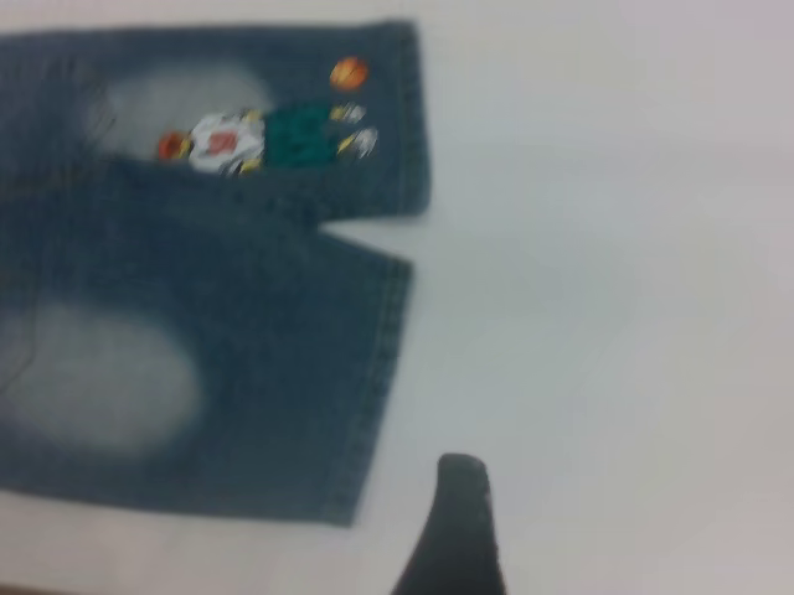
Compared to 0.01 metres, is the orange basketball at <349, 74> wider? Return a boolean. true
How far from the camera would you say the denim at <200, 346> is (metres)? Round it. 0.53 metres
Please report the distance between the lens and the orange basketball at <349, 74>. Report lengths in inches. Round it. 24 inches
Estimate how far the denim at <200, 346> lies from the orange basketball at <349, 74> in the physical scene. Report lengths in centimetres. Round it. 24 centimetres
